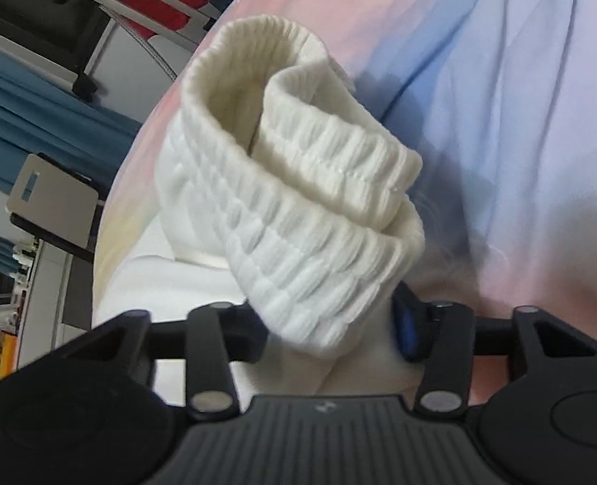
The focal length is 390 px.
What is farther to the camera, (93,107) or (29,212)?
(93,107)

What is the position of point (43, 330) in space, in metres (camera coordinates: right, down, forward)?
(-0.956, 0.352, 1.218)

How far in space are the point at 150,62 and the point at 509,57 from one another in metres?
1.808

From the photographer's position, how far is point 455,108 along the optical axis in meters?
0.175

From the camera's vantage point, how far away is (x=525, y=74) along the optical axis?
0.146 meters

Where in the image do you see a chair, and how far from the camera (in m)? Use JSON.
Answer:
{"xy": [56, 201], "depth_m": 1.328}

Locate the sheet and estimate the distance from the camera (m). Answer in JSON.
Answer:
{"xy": [585, 81], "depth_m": 0.124}

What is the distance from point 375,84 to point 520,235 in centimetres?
13.8

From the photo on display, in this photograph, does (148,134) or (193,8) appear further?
(193,8)

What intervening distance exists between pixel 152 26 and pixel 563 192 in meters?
1.159

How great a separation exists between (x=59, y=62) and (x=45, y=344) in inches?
53.24

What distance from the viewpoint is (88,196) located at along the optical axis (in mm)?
1470

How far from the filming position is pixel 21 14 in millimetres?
1309

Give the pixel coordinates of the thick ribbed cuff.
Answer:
[311,196]

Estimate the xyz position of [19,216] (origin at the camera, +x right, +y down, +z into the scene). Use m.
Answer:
(-1.019, -0.062, 1.162)

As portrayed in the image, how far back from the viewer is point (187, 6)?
43.05 inches

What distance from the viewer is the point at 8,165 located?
1753 millimetres

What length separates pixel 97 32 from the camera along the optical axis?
1.494 meters

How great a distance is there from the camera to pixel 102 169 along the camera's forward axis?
74.69 inches
